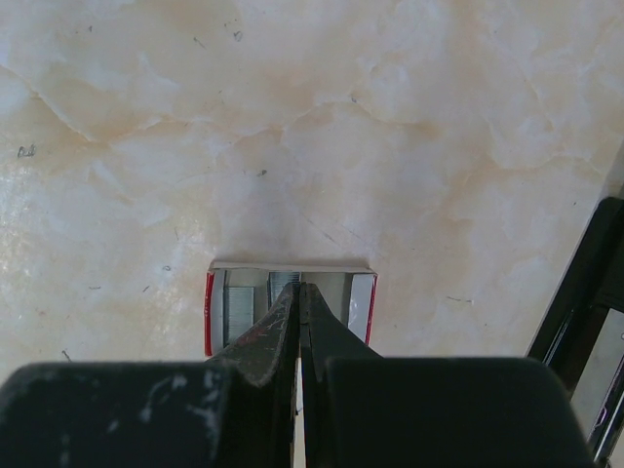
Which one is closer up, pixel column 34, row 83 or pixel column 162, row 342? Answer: pixel column 34, row 83
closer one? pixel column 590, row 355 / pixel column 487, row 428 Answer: pixel column 487, row 428
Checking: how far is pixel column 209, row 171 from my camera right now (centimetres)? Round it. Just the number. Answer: 15
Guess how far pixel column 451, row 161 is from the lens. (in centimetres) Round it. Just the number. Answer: 16
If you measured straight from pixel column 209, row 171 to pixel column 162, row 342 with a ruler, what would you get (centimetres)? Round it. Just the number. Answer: 7
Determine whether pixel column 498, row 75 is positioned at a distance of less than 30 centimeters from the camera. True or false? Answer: True
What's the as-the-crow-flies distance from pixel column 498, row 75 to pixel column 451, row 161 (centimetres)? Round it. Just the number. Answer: 4
